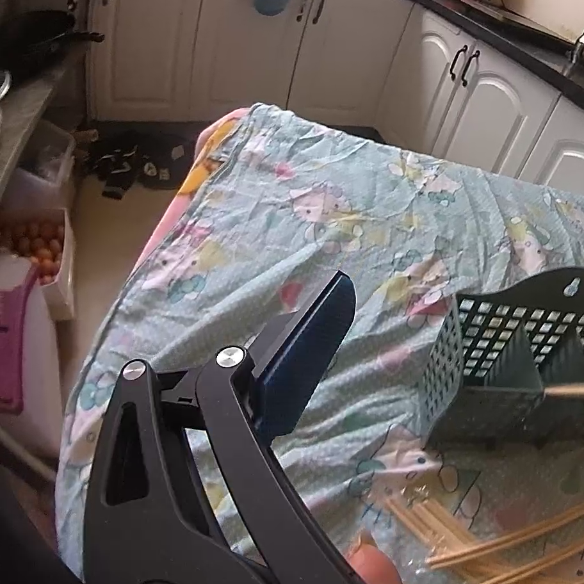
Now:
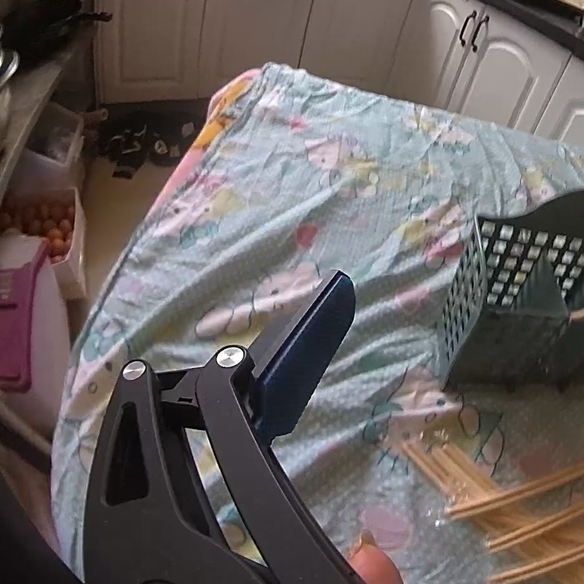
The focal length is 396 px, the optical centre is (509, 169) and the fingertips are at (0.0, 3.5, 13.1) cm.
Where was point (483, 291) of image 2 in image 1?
[459, 371]
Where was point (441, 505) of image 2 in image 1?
[422, 555]
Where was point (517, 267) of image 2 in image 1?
[496, 337]
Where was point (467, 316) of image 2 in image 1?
[445, 388]
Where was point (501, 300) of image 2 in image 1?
[479, 365]
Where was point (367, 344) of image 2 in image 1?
[351, 405]
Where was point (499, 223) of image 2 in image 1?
[478, 300]
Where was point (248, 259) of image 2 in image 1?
[235, 317]
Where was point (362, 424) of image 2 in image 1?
[346, 481]
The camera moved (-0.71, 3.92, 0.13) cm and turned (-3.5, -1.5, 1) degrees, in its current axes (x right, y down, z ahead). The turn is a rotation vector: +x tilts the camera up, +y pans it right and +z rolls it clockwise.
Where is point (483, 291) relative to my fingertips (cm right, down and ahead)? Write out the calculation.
Match in image 1: (459, 371)
Lens distortion: too large to triangulate
Depth by eye ≈ 22.4 cm
Right of the camera ≈ -1.5 cm
Down from the camera ≈ 7.1 cm
From the fingertips = (right, down, depth) - fingertips = (-1.5, 7.1, 22.4) - (0.0, 3.5, 13.1) = (-1.5, 3.6, 9.3) cm
Would closing now pinch that exact spot? no
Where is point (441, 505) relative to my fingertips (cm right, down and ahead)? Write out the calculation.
Match in image 1: (422, 555)
Lens distortion: too large to triangulate
Depth by eye ≈ 18.4 cm
Right of the camera ≈ -4.4 cm
Down from the camera ≈ 21.8 cm
From the fingertips = (right, down, depth) - fingertips = (-4.4, 21.8, 18.4) - (0.0, 3.5, 13.1) = (-4.4, 18.3, 5.3) cm
Would closing now pinch that exact spot? no
